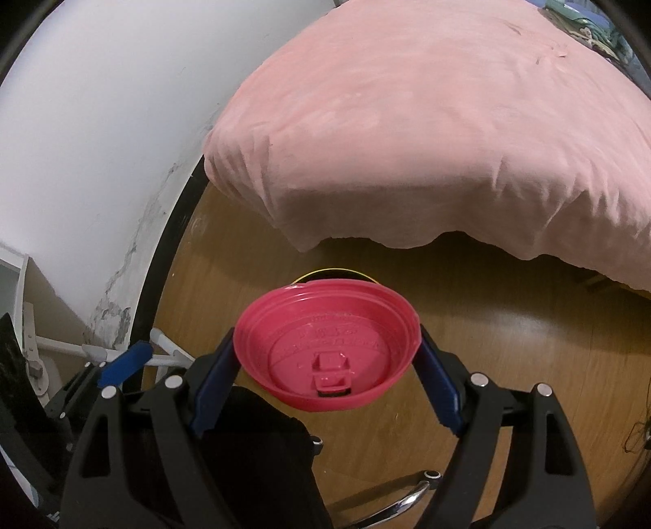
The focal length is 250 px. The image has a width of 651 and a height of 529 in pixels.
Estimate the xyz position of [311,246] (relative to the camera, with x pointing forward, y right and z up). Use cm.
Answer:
(50.2, -3.2, 4.2)

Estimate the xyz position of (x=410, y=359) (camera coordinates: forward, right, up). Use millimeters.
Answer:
(87, 32, -35)

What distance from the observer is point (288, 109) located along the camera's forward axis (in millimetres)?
352

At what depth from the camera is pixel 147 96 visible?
583 mm

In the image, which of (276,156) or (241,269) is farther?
(241,269)

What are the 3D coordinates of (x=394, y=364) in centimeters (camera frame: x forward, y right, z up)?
(9.4, 2.8, -4.0)

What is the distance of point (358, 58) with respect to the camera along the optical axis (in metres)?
0.365

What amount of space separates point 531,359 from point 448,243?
1.333ft

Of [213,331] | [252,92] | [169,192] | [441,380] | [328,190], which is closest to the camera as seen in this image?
[441,380]

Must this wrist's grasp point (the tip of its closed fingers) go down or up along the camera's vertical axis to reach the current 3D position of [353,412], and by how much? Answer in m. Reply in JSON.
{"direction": "down", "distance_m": 0.333}

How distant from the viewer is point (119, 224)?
0.672 metres

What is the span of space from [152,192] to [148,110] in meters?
0.340

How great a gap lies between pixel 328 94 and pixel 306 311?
1.226 ft

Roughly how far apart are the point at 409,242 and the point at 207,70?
1150mm

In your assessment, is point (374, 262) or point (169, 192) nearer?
point (374, 262)

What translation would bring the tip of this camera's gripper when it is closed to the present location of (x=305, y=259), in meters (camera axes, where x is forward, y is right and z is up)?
(0.598, -0.062, 0.059)

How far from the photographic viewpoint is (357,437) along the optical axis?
53.4 centimetres

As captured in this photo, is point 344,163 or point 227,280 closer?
point 344,163

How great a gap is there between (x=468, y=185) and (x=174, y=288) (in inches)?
39.74

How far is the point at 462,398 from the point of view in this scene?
63 mm

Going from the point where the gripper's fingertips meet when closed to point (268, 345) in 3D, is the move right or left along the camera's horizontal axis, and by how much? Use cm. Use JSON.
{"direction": "left", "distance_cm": 2.8}

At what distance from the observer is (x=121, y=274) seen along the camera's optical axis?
71.6 centimetres

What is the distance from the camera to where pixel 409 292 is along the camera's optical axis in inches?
24.13

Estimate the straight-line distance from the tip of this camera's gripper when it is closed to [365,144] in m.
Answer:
0.249

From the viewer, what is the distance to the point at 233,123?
0.385 m

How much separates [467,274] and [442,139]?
0.438 m

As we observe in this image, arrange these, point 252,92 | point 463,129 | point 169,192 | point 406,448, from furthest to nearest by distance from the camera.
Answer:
point 169,192 → point 406,448 → point 252,92 → point 463,129
